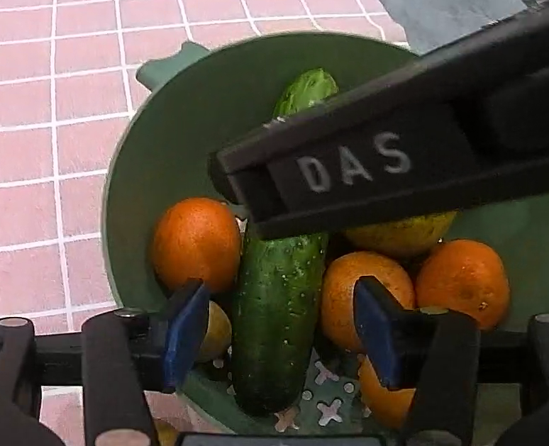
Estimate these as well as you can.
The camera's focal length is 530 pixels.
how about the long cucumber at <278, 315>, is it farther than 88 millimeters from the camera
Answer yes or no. yes
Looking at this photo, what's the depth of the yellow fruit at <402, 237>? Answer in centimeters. 22.5 centimeters
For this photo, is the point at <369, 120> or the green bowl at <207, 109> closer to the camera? the point at <369, 120>
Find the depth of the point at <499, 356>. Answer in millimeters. 96 millimeters
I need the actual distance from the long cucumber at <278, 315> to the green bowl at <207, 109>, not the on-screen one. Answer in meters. 0.093 meters
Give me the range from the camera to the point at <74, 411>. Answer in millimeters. 210 millimeters
